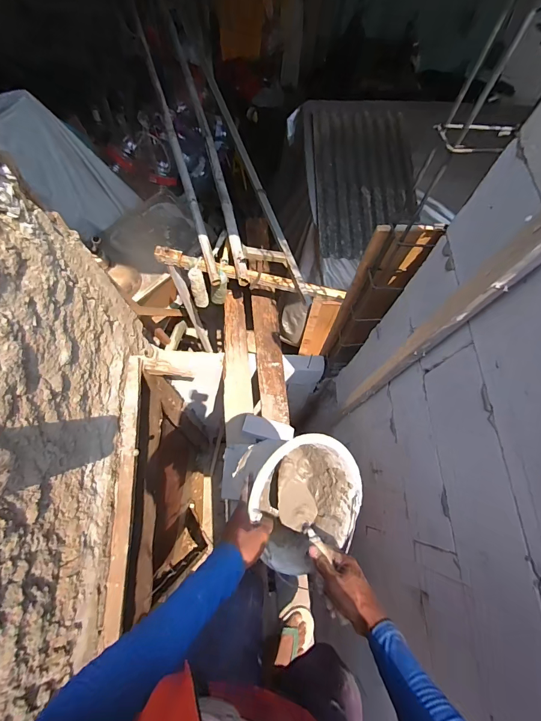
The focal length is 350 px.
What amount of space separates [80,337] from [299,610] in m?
1.12

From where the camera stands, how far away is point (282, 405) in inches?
57.69

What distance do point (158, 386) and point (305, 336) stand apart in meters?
1.62

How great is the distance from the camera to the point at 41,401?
0.74m

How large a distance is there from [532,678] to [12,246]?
1.12 m

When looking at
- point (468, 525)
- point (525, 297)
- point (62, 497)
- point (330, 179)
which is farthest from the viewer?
point (330, 179)

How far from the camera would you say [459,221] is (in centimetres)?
64.2

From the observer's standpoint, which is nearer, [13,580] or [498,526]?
[498,526]

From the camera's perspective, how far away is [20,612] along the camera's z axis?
2.157 feet

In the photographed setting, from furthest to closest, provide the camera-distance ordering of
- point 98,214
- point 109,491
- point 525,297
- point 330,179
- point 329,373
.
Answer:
point 330,179
point 98,214
point 329,373
point 109,491
point 525,297

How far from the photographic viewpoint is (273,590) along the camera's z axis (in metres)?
1.21

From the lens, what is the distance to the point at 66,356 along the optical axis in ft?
2.73

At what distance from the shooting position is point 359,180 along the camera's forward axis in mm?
2202

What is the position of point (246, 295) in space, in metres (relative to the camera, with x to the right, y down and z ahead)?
(-0.117, -0.313, 1.665)

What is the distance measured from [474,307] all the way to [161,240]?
1928 millimetres

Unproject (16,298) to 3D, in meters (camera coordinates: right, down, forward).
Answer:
(-0.492, -0.120, 0.672)

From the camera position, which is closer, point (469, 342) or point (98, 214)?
point (469, 342)

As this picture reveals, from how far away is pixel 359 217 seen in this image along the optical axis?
6.792 feet

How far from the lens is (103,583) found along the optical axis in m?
0.96

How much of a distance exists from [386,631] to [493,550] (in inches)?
9.13

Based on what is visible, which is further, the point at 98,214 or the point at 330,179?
the point at 330,179

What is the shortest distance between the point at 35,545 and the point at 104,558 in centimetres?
31.6

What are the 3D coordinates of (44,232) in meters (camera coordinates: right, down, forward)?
(-0.496, -0.282, 0.763)
